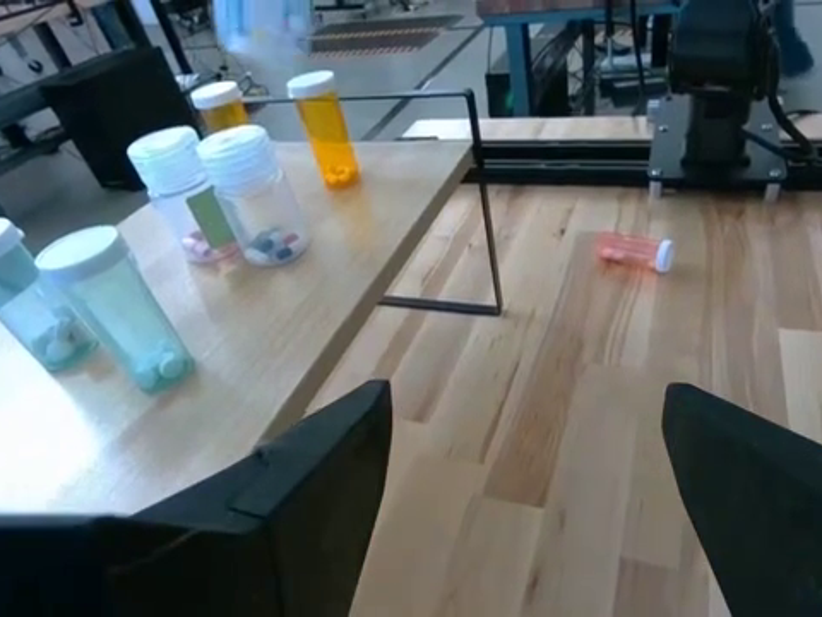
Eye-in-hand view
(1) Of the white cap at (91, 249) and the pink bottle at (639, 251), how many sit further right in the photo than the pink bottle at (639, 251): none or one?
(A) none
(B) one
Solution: A
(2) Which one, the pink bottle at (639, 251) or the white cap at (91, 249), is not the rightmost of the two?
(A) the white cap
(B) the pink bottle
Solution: A
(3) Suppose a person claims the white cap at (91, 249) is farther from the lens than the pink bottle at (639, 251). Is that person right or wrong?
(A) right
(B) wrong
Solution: B
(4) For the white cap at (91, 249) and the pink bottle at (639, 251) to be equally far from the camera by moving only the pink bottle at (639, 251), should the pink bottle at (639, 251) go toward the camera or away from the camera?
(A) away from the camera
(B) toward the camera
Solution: B
